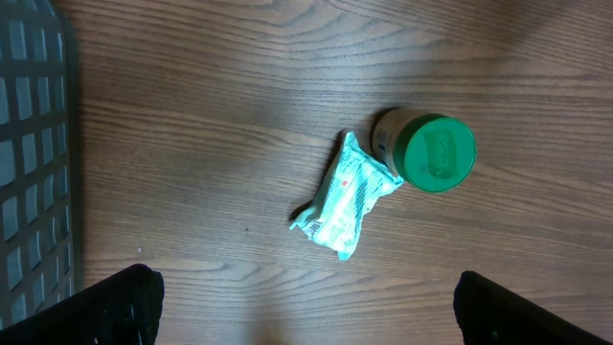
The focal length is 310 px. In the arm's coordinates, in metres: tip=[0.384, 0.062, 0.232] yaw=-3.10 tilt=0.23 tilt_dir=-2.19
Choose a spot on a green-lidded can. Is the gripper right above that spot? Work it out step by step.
Green-lidded can: at (424, 145)
Spot straight below the gripper: (273, 143)
Offset right in the image ≈ 0.120 m
Offset up in the image ≈ 0.013 m
Image right, in the arm's axes = (cos(yaw), sin(yaw)) = (cos(-3.10), sin(-3.10)) = (-0.999, -0.042)
Image up, in the arm's axes = (-sin(yaw), cos(yaw)) = (0.042, -0.999)
Move = offset right × image right + offset up × image up = 0.120 × (-0.999, -0.042) + 0.013 × (0.042, -0.999) = (-0.119, -0.018) m
Goal = tip + move = (0.384, 0.062) + (-0.119, -0.018) = (0.265, 0.044) m
Length of the move = √((-0.119)² + (-0.018)²) = 0.120 m
Lined up (within 0.02 m)? 0.120 ≥ 0.02, so no
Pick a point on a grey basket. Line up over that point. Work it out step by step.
Grey basket: at (39, 66)
Spot straight below the gripper: (273, 143)
Offset right in the image ≈ -0.160 m
Offset up in the image ≈ 0.071 m
Image right, in the arm's axes = (cos(yaw), sin(yaw)) = (cos(-3.10), sin(-3.10)) = (-0.999, -0.042)
Image up, in the arm's axes = (-sin(yaw), cos(yaw)) = (0.042, -0.999)
Move = offset right × image right + offset up × image up = -0.160 × (-0.999, -0.042) + 0.071 × (0.042, -0.999) = (0.163, -0.064) m
Goal = tip + move = (0.384, 0.062) + (0.163, -0.064) = (0.547, -0.002) m
Length of the move = √(0.163² + (-0.064)²) = 0.175 m
Lined up to begin with (within 0.02 m)? 0.175 ≥ 0.02, so no
